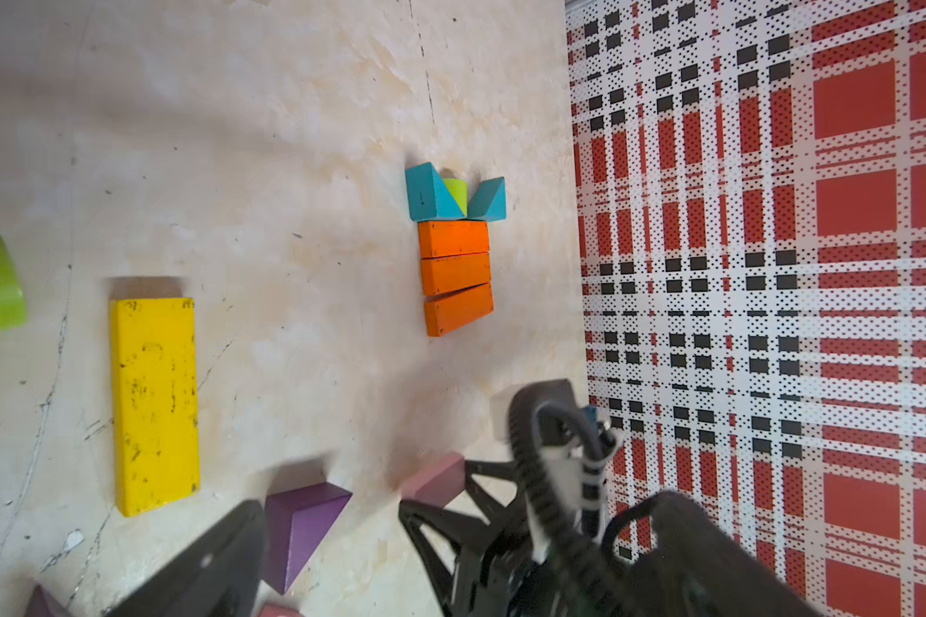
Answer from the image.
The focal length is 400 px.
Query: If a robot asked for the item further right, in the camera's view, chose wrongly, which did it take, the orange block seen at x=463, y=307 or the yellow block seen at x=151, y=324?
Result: the yellow block
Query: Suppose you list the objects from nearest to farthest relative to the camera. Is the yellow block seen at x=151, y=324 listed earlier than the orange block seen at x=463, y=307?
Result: yes
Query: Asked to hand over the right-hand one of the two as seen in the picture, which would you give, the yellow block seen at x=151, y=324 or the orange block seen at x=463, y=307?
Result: the orange block
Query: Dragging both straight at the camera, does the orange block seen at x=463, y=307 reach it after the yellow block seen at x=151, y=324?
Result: yes
